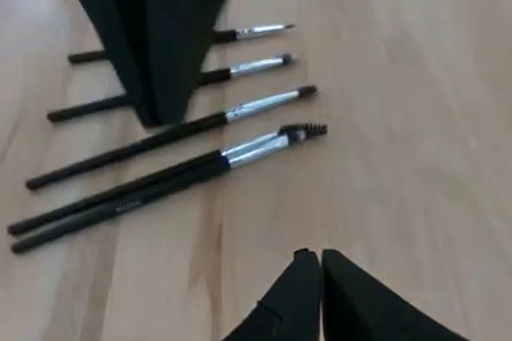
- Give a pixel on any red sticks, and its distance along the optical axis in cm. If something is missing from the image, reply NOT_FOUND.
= NOT_FOUND
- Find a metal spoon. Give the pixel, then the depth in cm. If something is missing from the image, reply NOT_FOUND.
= NOT_FOUND
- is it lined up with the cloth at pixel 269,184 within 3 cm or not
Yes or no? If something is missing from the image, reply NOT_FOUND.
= NOT_FOUND
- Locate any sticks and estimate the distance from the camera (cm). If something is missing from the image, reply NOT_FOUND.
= 157,140, 21.6 cm
